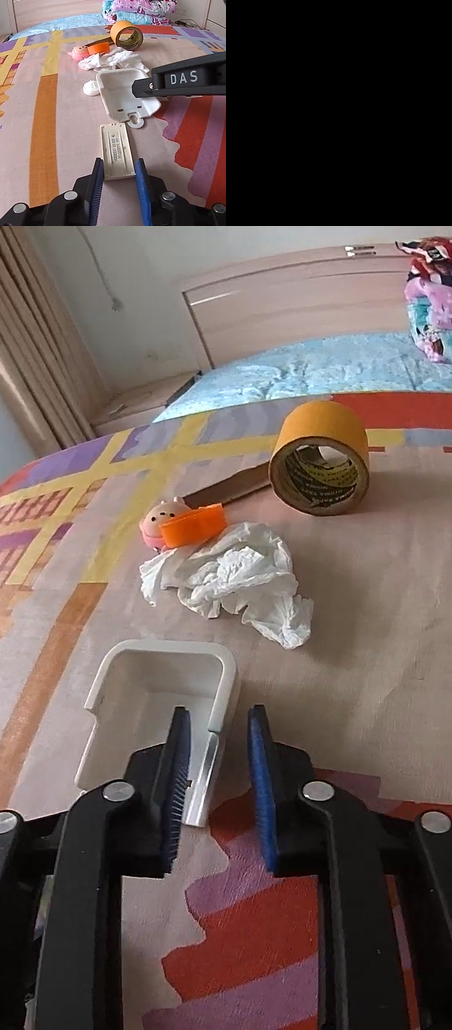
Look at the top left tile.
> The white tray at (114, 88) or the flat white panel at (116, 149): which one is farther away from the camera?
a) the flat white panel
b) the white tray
b
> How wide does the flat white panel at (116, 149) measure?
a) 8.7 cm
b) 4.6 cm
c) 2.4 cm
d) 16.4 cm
c
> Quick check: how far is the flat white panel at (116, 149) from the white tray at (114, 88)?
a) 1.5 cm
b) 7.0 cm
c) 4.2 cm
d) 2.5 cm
b
